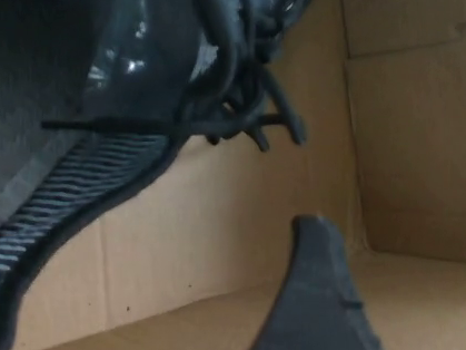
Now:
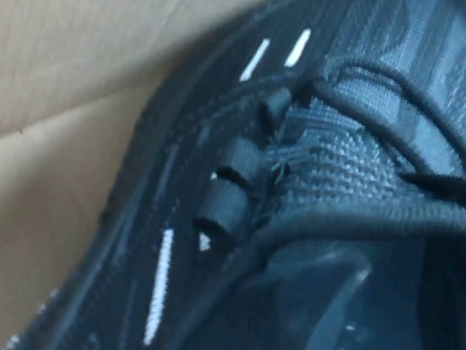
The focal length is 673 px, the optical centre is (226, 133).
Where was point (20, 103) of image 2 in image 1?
out of view
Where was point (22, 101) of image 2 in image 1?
out of view
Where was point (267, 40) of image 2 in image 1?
out of view
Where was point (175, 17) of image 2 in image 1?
out of view
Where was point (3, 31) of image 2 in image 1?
out of view
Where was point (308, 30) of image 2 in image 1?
out of view
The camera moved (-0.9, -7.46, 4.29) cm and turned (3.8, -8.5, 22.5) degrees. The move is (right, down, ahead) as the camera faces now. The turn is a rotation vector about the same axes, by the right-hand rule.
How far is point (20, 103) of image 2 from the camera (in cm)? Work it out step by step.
In image 1: out of view, so can't triangulate
Depth: about 20.4 cm
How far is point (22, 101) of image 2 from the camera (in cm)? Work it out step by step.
In image 1: out of view, so can't triangulate
Depth: about 20.4 cm
